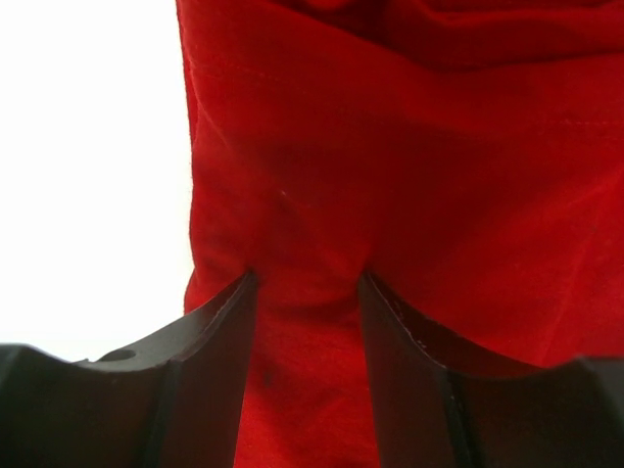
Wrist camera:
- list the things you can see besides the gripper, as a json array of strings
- ["red fabric", "white surface"]
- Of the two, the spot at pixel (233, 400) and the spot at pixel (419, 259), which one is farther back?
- The spot at pixel (419, 259)
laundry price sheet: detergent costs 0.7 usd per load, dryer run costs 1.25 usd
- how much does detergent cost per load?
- detergent costs 0.7 usd per load.
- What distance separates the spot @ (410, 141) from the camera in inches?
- 4.9 in
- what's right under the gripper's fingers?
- there's a piece of red fabric under the gripper's fingers.
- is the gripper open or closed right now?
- the gripper is open, with a gap between its two fingertips.
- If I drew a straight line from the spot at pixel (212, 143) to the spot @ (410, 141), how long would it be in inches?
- 2.6 in
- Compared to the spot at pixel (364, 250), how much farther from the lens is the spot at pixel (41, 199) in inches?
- 1.6 in
